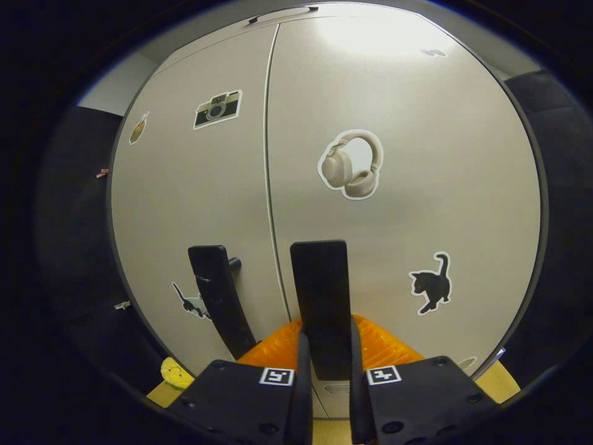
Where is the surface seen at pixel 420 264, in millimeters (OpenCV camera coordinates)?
(89, 35, 120)

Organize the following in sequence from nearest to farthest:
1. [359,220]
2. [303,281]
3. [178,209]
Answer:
1. [303,281]
2. [359,220]
3. [178,209]

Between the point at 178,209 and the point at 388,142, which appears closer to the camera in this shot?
the point at 388,142

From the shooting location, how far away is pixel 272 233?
14.1 cm

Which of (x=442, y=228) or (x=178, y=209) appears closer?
(x=442, y=228)

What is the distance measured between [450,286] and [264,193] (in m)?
0.169

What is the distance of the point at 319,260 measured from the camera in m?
0.100

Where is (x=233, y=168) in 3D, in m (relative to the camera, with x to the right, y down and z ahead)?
(-0.050, -0.047, 0.142)

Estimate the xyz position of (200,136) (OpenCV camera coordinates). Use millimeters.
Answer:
(-89, -85, 147)

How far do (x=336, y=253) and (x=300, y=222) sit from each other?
4.6 cm

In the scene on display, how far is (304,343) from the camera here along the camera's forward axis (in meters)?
0.092

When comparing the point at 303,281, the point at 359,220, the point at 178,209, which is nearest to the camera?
the point at 303,281

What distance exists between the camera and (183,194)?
0.513 feet

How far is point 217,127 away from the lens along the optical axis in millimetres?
142

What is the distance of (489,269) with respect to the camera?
104 mm

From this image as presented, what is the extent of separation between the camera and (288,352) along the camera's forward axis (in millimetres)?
82

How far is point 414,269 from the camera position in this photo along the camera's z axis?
122 millimetres

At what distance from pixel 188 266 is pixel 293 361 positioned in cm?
14.0

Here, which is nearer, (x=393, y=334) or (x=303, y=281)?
(x=303, y=281)

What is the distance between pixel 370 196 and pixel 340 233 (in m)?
0.034

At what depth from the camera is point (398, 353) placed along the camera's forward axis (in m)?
0.064

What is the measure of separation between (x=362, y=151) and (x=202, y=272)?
0.462 feet

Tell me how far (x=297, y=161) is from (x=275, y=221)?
50mm
